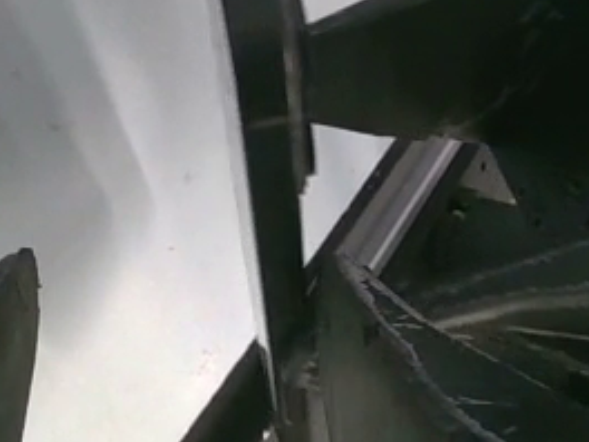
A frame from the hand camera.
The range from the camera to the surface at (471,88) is 224mm.
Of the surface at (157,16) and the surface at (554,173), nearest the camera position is the surface at (554,173).
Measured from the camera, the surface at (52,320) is 246mm away.
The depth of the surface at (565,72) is 220mm.
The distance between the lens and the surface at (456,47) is 211mm.
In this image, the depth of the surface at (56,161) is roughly 235mm.
